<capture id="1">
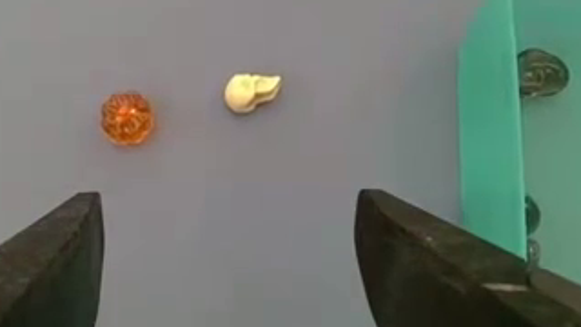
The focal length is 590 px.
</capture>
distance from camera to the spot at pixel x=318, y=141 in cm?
The camera is 26.1 cm from the spot at pixel x=318, y=141.
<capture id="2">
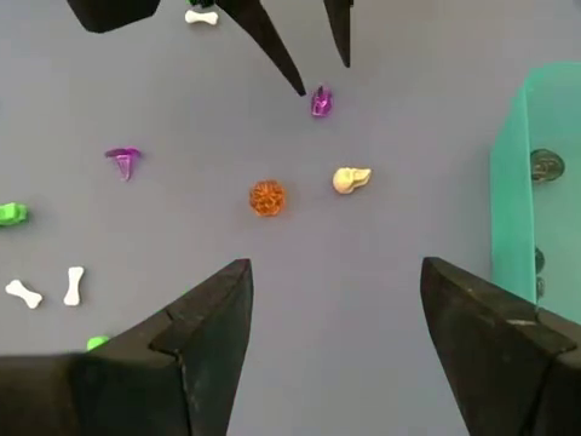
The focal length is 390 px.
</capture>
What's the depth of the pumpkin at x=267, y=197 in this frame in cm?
Roughly 25.4 cm.
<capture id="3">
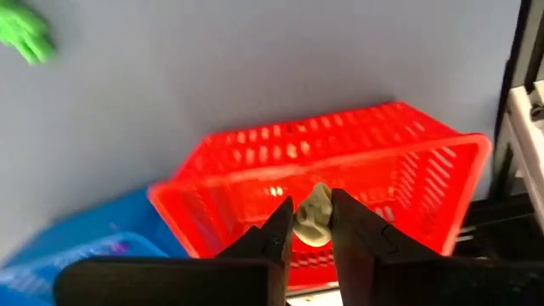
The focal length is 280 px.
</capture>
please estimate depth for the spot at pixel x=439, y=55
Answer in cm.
The camera is 14.9 cm from the spot at pixel x=439, y=55.
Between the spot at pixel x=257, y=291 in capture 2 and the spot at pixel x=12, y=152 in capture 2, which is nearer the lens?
I'd say the spot at pixel x=257, y=291 in capture 2.
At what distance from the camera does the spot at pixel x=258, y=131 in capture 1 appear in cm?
I'd estimate 25.9 cm.
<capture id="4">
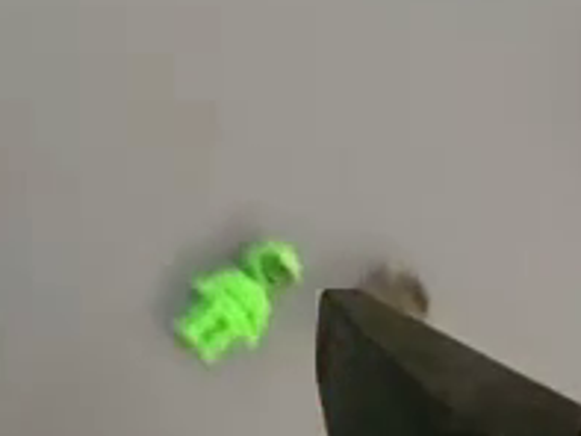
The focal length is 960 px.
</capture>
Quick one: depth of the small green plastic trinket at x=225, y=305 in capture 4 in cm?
It's about 23.8 cm away.
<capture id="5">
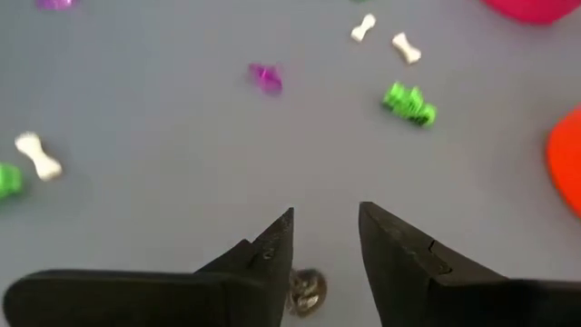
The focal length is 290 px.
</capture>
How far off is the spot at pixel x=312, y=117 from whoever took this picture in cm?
Looks like 17.9 cm.
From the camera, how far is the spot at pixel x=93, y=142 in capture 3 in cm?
Looks like 18.0 cm.
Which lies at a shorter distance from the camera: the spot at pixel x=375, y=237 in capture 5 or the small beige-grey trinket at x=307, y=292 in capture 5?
The spot at pixel x=375, y=237 in capture 5 sits closer.
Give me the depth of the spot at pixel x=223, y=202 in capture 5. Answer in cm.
Estimated at 14.7 cm.
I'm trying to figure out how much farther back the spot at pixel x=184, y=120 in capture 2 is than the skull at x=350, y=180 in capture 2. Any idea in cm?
About 4.0 cm further away.
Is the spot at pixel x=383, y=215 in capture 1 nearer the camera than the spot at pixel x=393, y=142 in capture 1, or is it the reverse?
The spot at pixel x=383, y=215 in capture 1, by the look of it.
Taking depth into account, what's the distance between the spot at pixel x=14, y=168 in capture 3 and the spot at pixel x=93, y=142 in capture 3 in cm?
About 6.8 cm apart.
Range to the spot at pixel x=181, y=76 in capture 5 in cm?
Depth: 17.7 cm.
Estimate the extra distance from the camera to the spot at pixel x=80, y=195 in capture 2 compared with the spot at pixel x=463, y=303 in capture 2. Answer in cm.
19.9 cm more distance.
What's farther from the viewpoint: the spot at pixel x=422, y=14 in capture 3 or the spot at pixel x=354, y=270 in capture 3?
I think the spot at pixel x=422, y=14 in capture 3.
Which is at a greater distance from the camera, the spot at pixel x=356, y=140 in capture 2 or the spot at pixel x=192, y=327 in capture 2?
The spot at pixel x=356, y=140 in capture 2 is further away.
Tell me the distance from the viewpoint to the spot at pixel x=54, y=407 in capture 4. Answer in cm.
Estimated at 22.9 cm.
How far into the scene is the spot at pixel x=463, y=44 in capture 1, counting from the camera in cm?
About 27.2 cm.
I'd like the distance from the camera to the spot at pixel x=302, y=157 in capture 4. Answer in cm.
It's 25.6 cm away.
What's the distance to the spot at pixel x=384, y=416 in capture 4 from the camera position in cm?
About 9.3 cm from the camera.
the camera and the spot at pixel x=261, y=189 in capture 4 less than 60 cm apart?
Yes
